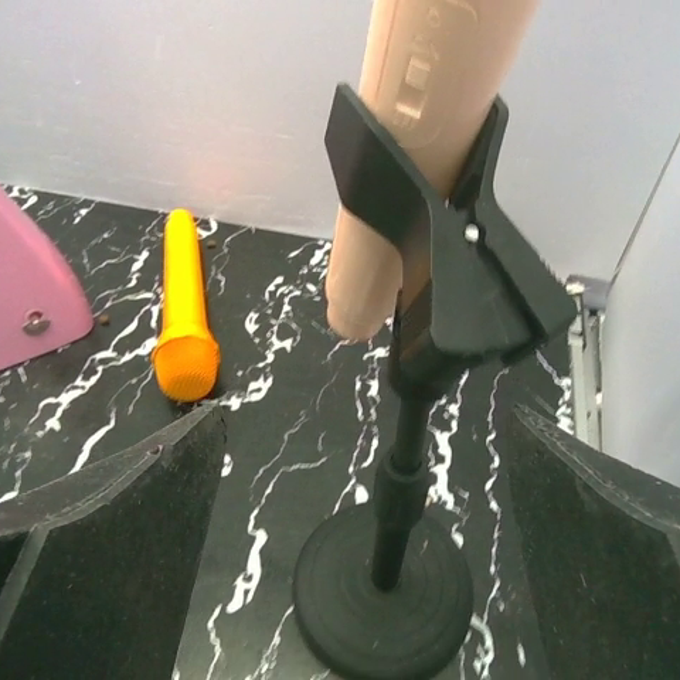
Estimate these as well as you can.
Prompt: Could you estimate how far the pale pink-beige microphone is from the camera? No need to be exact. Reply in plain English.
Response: Around 0.12 m.

